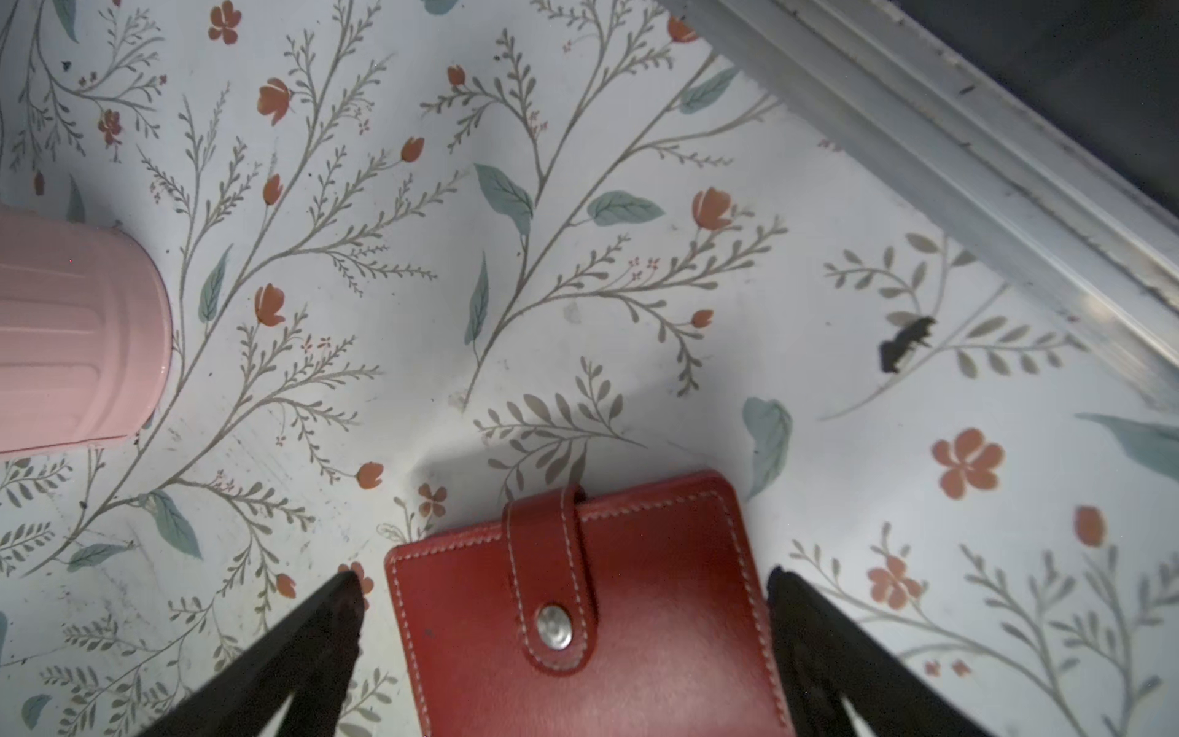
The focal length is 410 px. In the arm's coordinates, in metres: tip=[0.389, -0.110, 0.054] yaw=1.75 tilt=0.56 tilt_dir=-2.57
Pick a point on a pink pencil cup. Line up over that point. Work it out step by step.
Pink pencil cup: pixel (83, 298)
Going straight down, the gripper lands at: (577, 564)
Offset right in the image ≈ -0.178 m
Offset up in the image ≈ 0.075 m
Image right, in the arm's axes = (cos(yaw), sin(yaw)) = (cos(1.75), sin(1.75)) = (-0.178, 0.984)
Image up, in the arm's axes = (-sin(yaw), cos(yaw)) = (-0.984, -0.178)
Move = offset right * image right + offset up * image up = -0.178 * (-0.178, 0.984) + 0.075 * (-0.984, -0.178) = (-0.042, -0.189) m
New position = tip + move = (0.389, -0.110) + (-0.042, -0.189) = (0.347, -0.299) m
Distance to move = sqrt((-0.042)^2 + (-0.189)^2) = 0.194 m
Lined up to begin with (within 0.02 m)? 0.194 >= 0.02, so no
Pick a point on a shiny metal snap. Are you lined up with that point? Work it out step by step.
Shiny metal snap: pixel (554, 625)
Going straight down, the gripper lands at: (577, 564)
Offset right in the image ≈ -0.007 m
Offset up in the image ≈ -0.014 m
Image right, in the arm's axes = (cos(yaw), sin(yaw)) = (cos(1.75), sin(1.75)) = (-0.178, 0.984)
Image up, in the arm's axes = (-sin(yaw), cos(yaw)) = (-0.984, -0.178)
Move = offset right * image right + offset up * image up = -0.007 * (-0.178, 0.984) + (-0.014) * (-0.984, -0.178) = (0.015, -0.004) m
New position = tip + move = (0.389, -0.110) + (0.015, -0.004) = (0.404, -0.114) m
Distance to move = sqrt(0.015^2 + (-0.004)^2) = 0.016 m
Lined up (within 0.02 m)? 0.016 < 0.02, so yes
